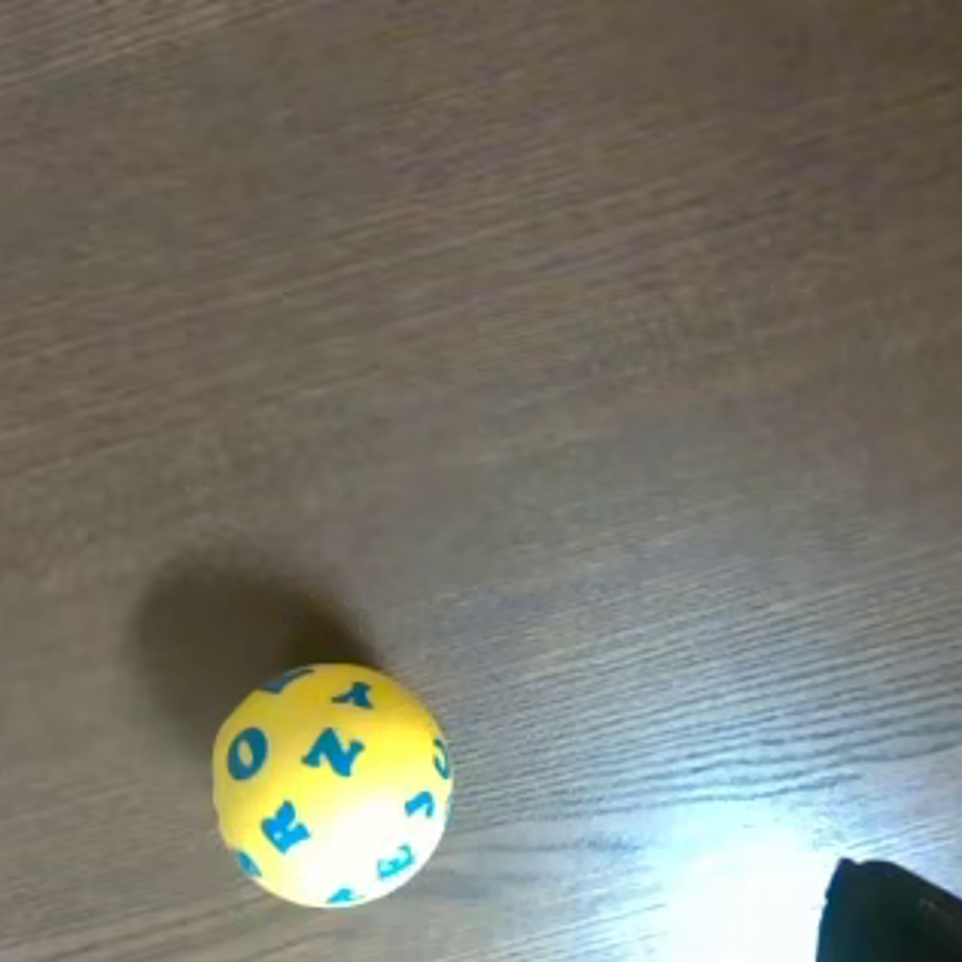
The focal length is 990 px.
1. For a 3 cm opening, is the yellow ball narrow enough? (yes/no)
no
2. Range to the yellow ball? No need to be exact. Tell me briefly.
Approximately 25 cm.
